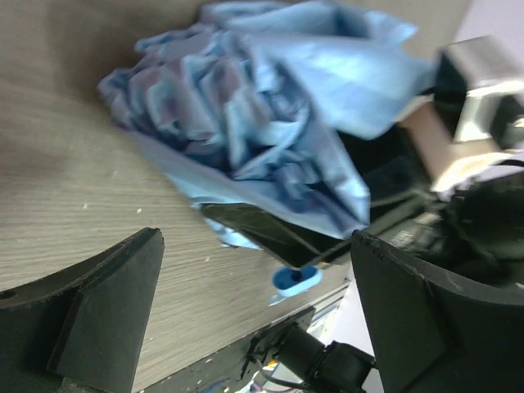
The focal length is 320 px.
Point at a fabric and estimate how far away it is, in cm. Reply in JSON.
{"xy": [235, 101], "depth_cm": 12.7}
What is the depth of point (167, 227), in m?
0.224
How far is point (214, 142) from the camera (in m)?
0.134
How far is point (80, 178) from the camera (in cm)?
16.2
